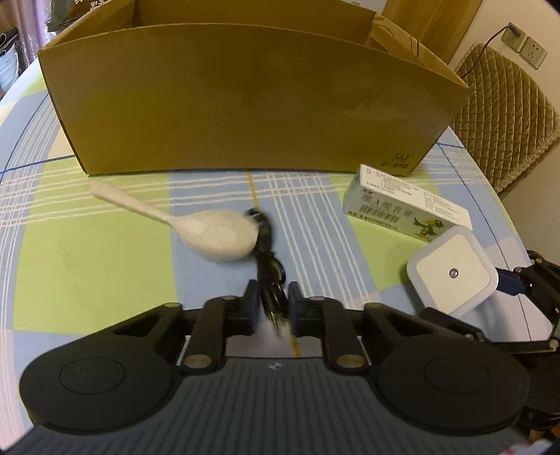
In this image, the depth of point (x=308, y=260) is roughly 19.3 cm.
The vector from point (x=257, y=193) to point (x=308, y=260) has a length of 6.9 cm.
In camera coordinates, point (x=257, y=193) has a depth of 21.6 cm.
